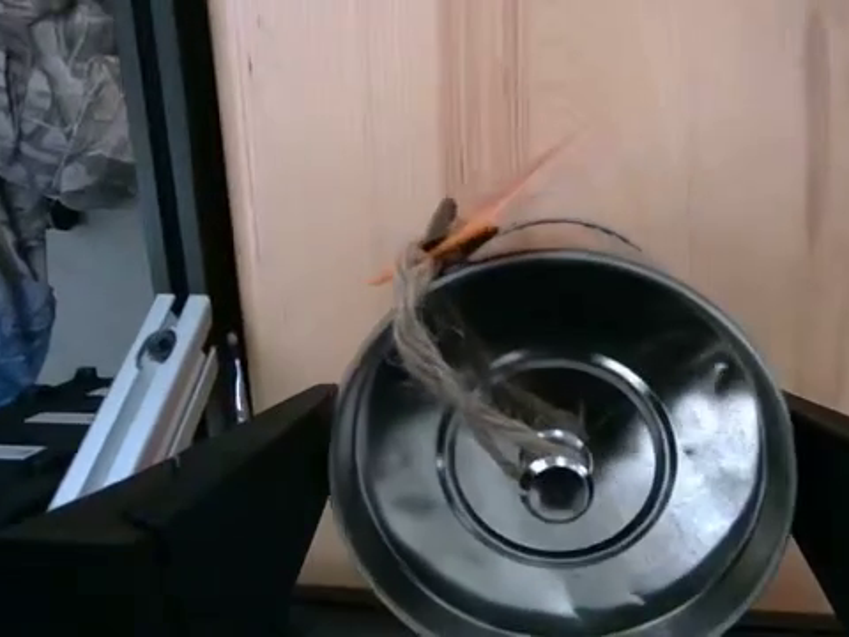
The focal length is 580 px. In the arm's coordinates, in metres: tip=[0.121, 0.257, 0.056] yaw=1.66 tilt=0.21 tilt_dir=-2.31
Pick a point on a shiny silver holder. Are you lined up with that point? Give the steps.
Shiny silver holder: at (559, 441)
Going straight down, the gripper lands at: (554, 413)
Gap right in the picture ≈ 0.002 m
Gap up in the picture ≈ 0.006 m (as if seen from straight overhead; perspective puts the point's pixel below the landing spot)
Picture right, in the arm's axes = (cos(yaw), sin(yaw)) = (cos(1.66), sin(1.66)) = (-0.089, 0.996)
Picture up, in the arm's axes = (-sin(yaw), cos(yaw)) = (-0.996, -0.089)
Move = gap right * picture right + gap up * picture up = 0.002 * (-0.089, 0.996) + 0.006 * (-0.996, -0.089) = (-0.006, 0.001) m
Target = tip + move = (0.121, 0.257) + (-0.006, 0.001) = (0.115, 0.258) m
Length of the move = sqrt((-0.006)^2 + 0.001^2) = 0.006 m
Lined up (within 0.02 m)? 0.006 < 0.02, so yes
